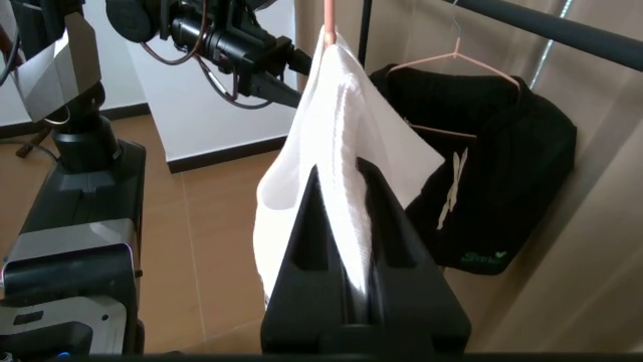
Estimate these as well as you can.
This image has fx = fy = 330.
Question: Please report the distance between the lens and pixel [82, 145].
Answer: ~51.2cm.

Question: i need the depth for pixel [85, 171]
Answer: ~54.5cm.

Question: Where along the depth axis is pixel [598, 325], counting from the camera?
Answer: ~58.2cm.

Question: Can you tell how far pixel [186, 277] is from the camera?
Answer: ~138.3cm.

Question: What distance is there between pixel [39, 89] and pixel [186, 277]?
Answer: ~111.2cm.

